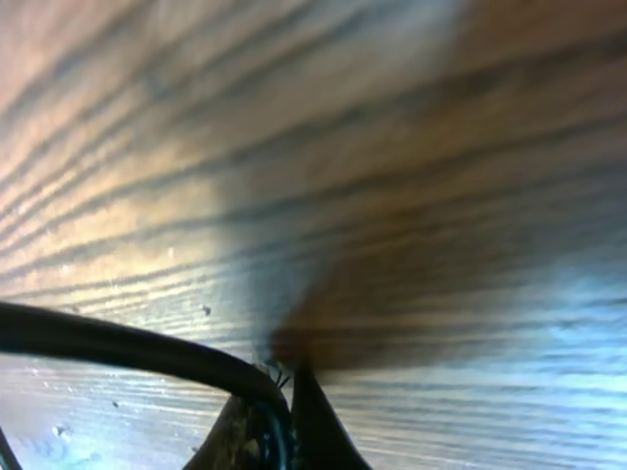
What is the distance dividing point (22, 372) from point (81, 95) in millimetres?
185

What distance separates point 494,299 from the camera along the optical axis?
2.50 inches

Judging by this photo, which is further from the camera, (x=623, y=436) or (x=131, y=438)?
(x=131, y=438)

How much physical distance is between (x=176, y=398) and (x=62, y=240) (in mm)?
65

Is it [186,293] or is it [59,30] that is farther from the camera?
[186,293]

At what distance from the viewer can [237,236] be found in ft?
0.246

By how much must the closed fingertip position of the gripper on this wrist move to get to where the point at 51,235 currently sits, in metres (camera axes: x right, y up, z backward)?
(-0.058, 0.034, -0.004)

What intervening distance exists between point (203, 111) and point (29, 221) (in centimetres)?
6.7

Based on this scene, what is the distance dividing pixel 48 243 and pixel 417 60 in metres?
0.097

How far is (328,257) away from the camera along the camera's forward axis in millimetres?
70

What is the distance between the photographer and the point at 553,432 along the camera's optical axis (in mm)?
78

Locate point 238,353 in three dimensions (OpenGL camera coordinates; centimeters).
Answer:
(-1.8, -2.9, -10.2)

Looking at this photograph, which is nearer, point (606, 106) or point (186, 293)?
point (606, 106)

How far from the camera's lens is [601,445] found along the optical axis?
0.076 m

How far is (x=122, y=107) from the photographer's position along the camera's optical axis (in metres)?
0.065

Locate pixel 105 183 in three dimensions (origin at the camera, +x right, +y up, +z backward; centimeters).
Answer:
(-4.0, 1.0, -7.9)

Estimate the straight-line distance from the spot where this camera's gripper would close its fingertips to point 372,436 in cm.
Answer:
2.7

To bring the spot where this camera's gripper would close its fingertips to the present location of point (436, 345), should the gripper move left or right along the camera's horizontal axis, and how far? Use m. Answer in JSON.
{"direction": "right", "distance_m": 0.027}

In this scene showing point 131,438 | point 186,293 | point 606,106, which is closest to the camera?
point 606,106

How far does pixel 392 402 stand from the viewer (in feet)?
0.299

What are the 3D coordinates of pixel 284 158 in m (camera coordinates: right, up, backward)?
(-0.004, 0.011, -0.060)

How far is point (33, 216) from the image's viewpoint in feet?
0.315

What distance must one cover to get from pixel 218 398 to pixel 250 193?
0.078 m

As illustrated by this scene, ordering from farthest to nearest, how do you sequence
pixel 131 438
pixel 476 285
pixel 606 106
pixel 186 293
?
pixel 131 438
pixel 186 293
pixel 476 285
pixel 606 106

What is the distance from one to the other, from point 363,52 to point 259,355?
0.073 meters

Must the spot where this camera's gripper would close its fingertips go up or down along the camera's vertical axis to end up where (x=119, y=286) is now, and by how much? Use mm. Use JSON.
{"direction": "up", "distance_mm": 22}

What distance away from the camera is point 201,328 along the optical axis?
0.100 metres
